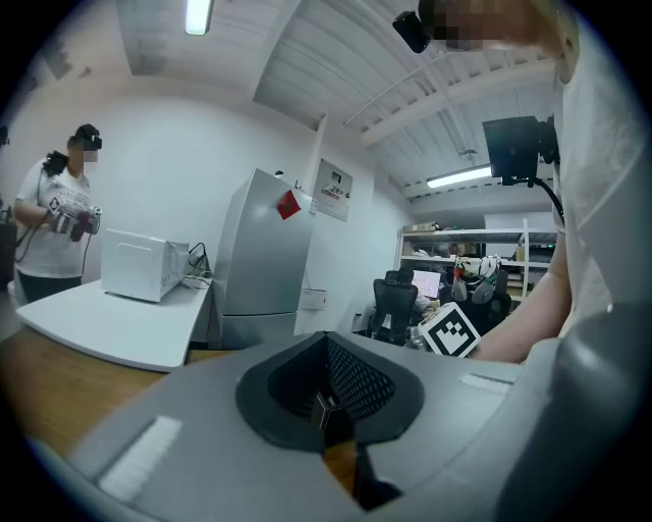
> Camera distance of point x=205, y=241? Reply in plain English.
The estimated depth of point x=205, y=241 from the camera is 1.18 m.
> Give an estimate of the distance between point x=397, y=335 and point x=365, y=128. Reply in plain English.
The actual distance between point x=397, y=335 and point x=365, y=128 is close to 2.65 m.
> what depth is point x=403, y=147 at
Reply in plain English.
Along the camera's viewing axis, point x=403, y=147 is 1.90 m out.
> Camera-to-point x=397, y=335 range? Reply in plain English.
Point x=397, y=335 lies at roughly 1.40 m from the camera.
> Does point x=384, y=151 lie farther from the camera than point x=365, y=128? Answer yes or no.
Yes.
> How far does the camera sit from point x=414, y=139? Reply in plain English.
As far as I can tell, point x=414, y=139 is 1.69 m from the camera.
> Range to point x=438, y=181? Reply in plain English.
The distance from the camera to point x=438, y=181 is 1.84 m.
